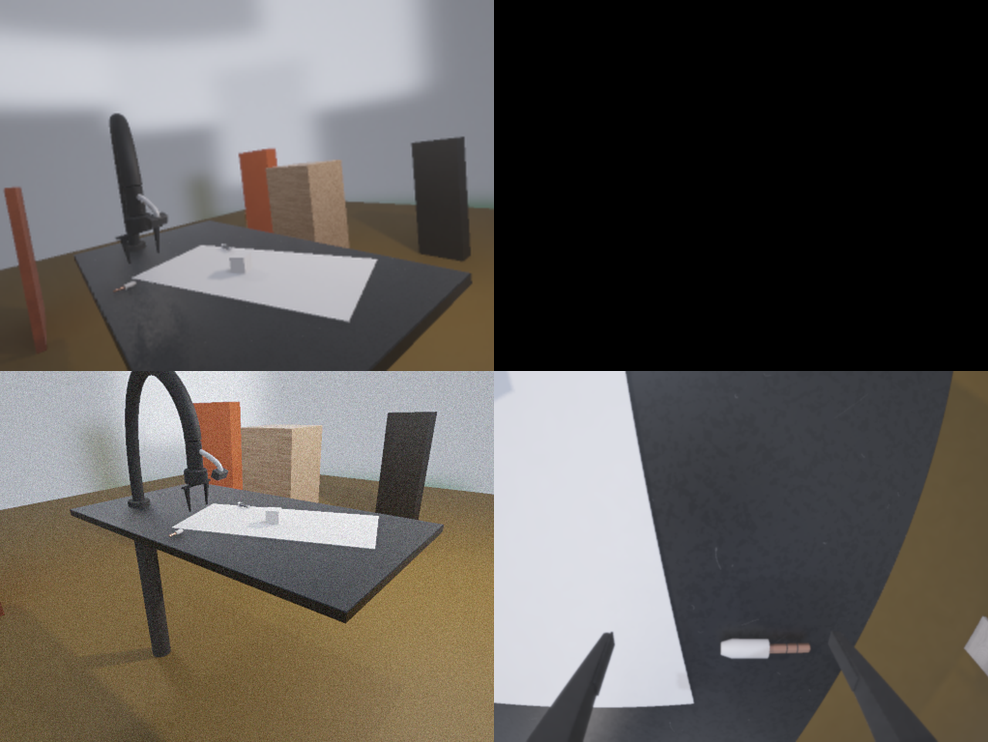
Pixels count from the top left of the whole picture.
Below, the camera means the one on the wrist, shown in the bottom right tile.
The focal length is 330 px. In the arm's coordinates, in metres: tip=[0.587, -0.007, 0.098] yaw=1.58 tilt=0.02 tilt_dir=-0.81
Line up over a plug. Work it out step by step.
Plug: pixel (759, 648)
Going straight down, the gripper lands at: (716, 546)
Gap right in the picture ≈ 0.029 m
Gap up in the picture ≈ -0.065 m
Picture right, in the arm's axes = (cos(yaw), sin(yaw)) = (cos(1.58), sin(1.58)) = (-0.009, 1.000)
Picture up, in the arm's axes = (-sin(yaw), cos(yaw)) = (-1.000, -0.009)
Move = gap right × picture right + gap up × picture up = 0.029 × (-0.009, 1.000) + (-0.065) × (-1.000, -0.009) = (0.065, 0.030) m
Target = tip + move = (0.587, -0.007) + (0.065, 0.030) = (0.652, 0.023) m
Length of the move = √(0.065² + 0.030²) = 0.072 m
Lined up to begin with (within 0.02 m)? 0.072 ≥ 0.02, so no
